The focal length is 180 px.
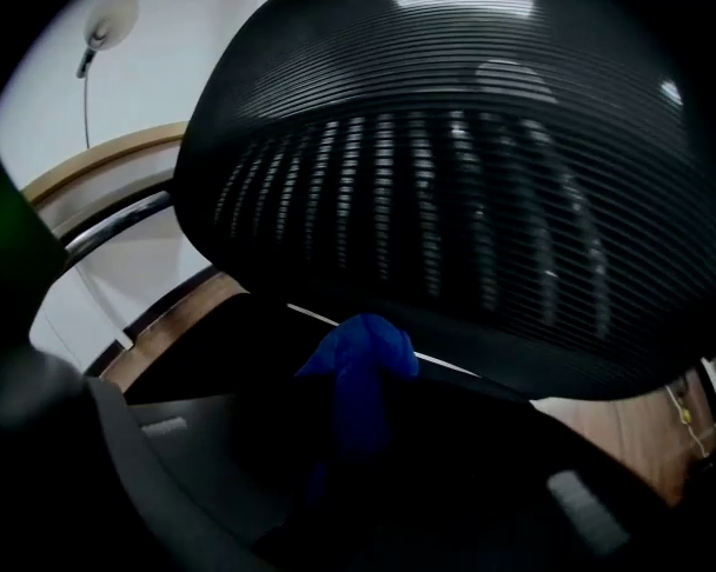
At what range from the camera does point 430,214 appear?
3.21 inches

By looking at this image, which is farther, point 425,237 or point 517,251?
point 425,237

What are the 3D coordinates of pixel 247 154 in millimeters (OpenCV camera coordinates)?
(-92, -109, 114)

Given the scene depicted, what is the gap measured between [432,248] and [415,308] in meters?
0.05

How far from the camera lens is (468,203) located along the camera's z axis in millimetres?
69

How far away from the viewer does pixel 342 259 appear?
0.411ft

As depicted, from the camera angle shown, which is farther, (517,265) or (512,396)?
(512,396)

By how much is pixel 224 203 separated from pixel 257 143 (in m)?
0.07

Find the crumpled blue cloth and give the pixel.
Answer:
[358, 357]

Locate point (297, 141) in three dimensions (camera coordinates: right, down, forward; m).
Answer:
(-0.041, -0.097, 0.097)

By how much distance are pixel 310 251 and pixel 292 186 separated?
0.05 meters

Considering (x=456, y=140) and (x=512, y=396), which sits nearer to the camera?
(x=456, y=140)

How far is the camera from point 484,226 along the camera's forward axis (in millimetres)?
69

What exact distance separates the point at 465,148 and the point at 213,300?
1.31 meters

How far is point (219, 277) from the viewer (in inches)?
44.40

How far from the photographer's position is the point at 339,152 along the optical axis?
9.0 cm

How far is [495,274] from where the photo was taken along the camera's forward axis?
75 millimetres

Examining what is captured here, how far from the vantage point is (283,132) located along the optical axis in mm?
97
